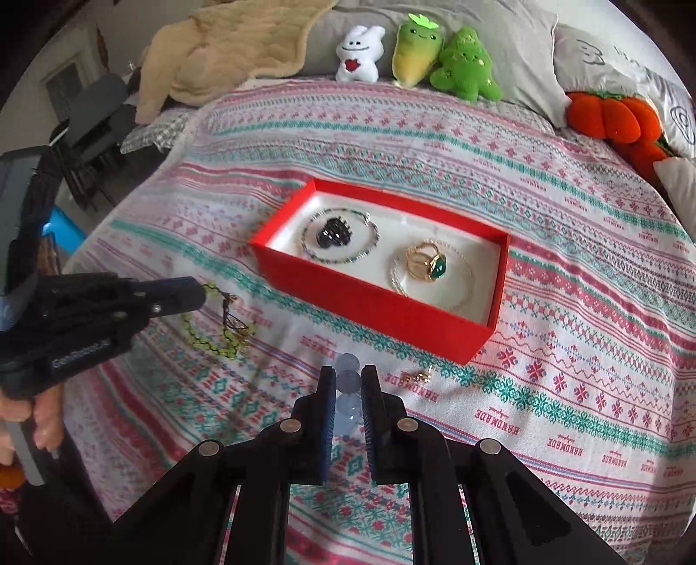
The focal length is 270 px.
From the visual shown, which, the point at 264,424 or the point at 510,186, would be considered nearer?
the point at 264,424

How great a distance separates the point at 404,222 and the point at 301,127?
33.4cm

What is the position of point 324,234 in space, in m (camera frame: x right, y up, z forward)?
(-0.020, 0.056, 0.210)

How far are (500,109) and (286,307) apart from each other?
25.05 inches

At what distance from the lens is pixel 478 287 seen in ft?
0.60

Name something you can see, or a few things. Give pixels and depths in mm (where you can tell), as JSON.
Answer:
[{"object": "small gold earring", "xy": [416, 375], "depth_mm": 188}, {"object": "pale blue bead bracelet", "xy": [349, 393]}, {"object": "gold ring", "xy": [426, 261]}, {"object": "beige blanket", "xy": [226, 44]}]

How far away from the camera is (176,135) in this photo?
0.62 metres

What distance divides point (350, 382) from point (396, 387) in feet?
0.27

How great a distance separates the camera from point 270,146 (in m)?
0.34

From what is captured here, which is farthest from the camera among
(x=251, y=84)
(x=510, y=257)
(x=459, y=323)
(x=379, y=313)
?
(x=251, y=84)

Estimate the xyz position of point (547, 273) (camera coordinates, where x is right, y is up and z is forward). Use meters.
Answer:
(0.199, 0.031, 0.216)

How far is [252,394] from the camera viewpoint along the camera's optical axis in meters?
0.19

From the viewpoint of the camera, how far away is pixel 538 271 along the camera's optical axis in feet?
0.72

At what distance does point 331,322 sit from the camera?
216 millimetres

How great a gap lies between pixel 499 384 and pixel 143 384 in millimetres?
307

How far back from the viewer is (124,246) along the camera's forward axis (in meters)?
0.30

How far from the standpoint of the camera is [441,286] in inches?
7.40

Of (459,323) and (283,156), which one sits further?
(283,156)
